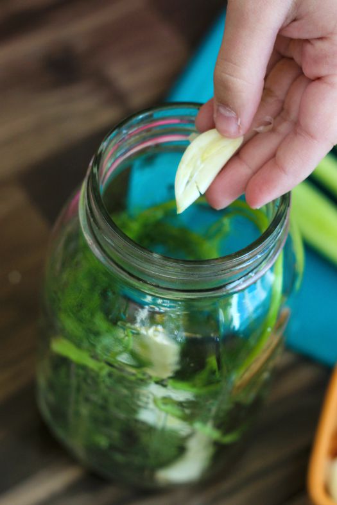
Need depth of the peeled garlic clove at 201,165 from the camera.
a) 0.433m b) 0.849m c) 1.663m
a
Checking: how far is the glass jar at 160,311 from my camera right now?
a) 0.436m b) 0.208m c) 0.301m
a
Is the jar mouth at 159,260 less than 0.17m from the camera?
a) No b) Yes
a
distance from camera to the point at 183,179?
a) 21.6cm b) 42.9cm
b
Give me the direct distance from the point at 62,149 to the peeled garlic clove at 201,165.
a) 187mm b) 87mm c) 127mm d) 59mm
a
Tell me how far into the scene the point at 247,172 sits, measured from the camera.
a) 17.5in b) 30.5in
a
